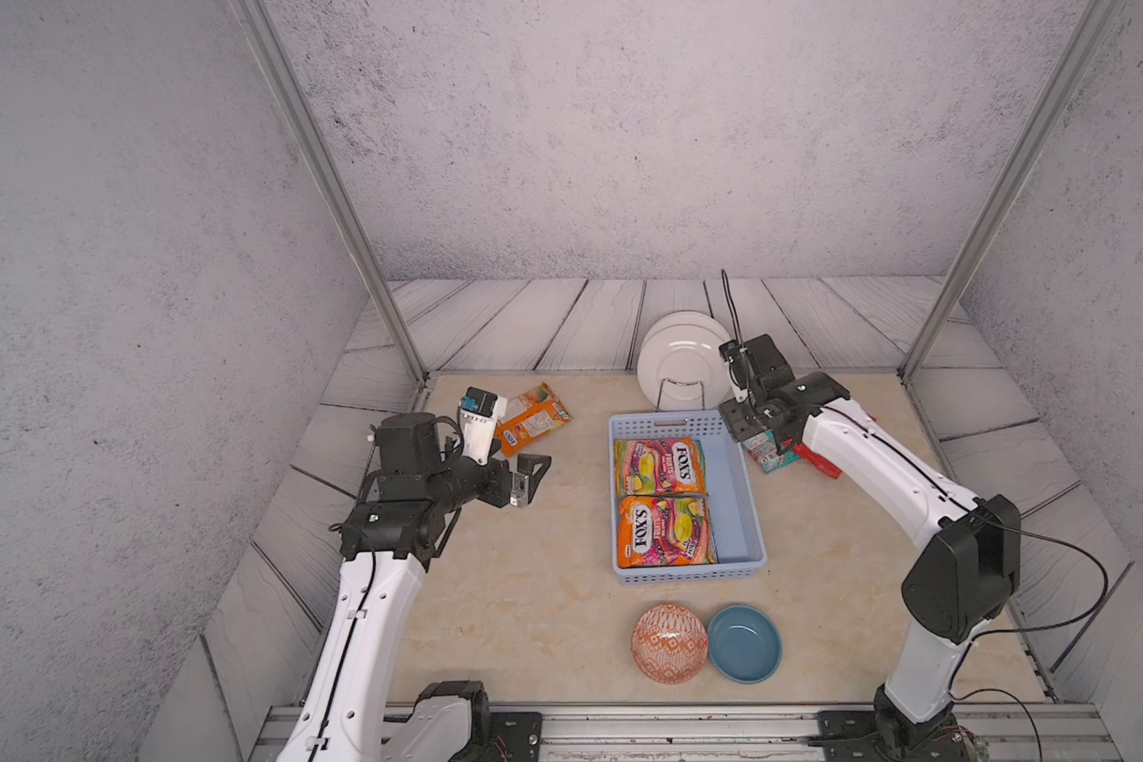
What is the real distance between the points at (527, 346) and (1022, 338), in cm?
98.7
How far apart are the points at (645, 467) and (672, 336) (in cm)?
27.1
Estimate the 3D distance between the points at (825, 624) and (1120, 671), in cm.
39.4
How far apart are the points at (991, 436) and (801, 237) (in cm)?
53.4
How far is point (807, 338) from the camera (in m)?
1.202
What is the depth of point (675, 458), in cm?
102.6
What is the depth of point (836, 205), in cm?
95.9
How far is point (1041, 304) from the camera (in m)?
0.866
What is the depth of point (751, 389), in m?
0.679
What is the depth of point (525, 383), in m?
1.219
